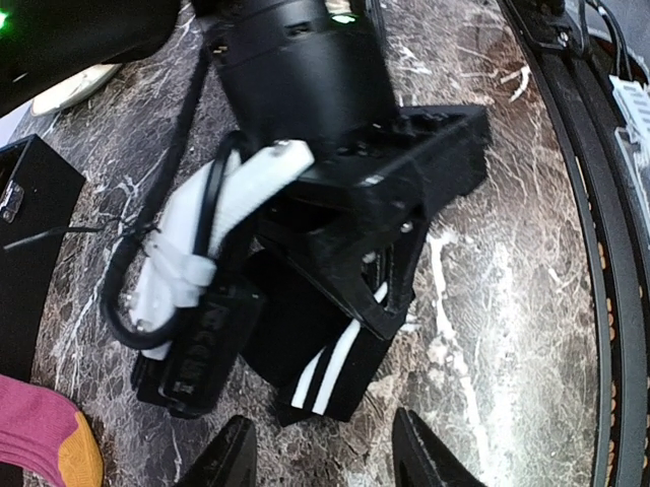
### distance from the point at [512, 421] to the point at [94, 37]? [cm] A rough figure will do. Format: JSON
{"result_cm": 23}

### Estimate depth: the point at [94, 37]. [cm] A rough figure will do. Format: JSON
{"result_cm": 6}

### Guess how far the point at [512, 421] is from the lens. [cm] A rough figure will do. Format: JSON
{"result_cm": 14}

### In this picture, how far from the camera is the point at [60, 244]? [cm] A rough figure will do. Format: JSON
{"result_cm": 26}

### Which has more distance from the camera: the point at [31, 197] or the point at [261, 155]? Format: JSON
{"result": "point at [31, 197]"}

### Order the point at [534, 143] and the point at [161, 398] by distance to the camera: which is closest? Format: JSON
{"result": "point at [161, 398]"}

